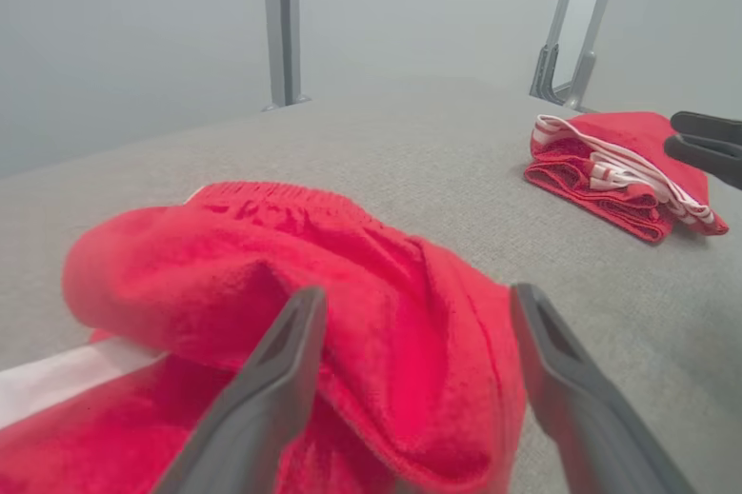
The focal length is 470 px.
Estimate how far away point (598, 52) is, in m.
1.345
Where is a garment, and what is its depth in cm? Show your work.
Location: (601, 165)
Endpoints: (537, 119), (709, 206)
Apparent size = √((709 − 537)² + (206 − 119)²) = 193 px
Physical size ≈ 14.7 cm
Depth = focal length × physical size / apparent size = 470 × 14.7 / 193 = 35.8 cm
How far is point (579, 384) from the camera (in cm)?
7.7
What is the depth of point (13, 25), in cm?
48.9
